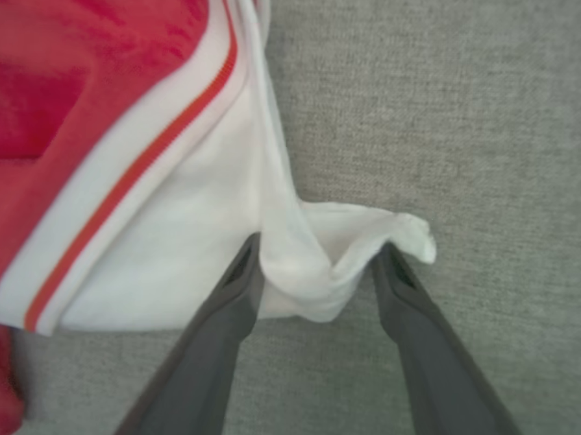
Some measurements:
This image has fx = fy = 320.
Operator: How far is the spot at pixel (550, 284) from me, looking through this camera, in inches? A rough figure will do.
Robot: Approximately 3 inches.
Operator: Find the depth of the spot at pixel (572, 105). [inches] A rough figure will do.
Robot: It's roughly 3 inches from the lens.
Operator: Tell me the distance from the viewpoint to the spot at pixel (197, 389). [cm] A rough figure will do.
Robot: 6 centimetres from the camera.
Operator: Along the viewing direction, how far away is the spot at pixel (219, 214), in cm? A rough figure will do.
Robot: 10 centimetres or so.
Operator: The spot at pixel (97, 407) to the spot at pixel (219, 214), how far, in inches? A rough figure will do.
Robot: It comes to 4 inches.
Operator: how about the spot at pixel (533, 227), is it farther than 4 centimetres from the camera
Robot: Yes
